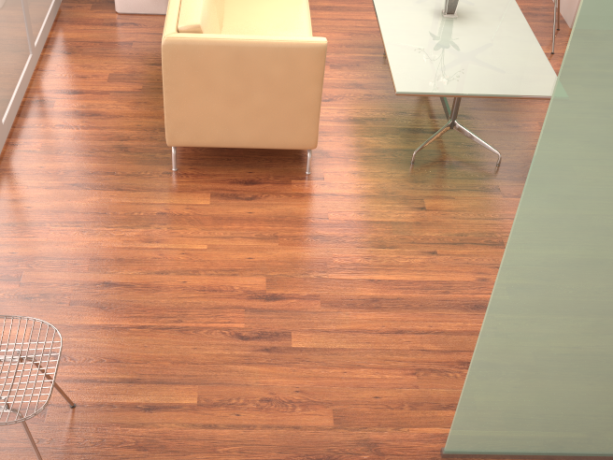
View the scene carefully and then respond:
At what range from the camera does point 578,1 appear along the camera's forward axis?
6.70 meters

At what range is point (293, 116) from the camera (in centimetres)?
470

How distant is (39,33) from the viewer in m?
5.91

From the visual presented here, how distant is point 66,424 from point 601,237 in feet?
7.12

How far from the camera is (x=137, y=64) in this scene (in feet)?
19.4

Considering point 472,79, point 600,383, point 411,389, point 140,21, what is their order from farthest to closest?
point 140,21, point 472,79, point 411,389, point 600,383

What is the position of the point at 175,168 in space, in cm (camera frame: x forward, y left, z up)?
(488, 77, 35)

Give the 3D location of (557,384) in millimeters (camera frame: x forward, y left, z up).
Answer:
(3094, -940, -579)

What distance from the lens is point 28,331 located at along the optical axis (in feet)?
12.3

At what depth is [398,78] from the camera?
4.73 meters

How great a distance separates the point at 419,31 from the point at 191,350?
2.59m

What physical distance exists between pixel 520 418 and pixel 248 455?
1090 mm

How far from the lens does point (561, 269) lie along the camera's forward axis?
276 cm

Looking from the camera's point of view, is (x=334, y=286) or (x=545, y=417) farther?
(x=334, y=286)

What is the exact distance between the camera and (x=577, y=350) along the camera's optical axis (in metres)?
2.99

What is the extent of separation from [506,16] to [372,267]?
2127mm

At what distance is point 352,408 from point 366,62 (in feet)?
10.8

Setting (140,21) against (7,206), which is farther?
(140,21)

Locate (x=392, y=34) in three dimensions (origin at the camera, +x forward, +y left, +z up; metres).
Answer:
(5.18, -0.51, 1.15)

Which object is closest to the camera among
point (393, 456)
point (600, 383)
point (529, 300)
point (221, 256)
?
point (529, 300)

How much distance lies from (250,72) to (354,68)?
5.47ft

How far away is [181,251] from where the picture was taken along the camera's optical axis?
429cm

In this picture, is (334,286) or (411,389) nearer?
(411,389)
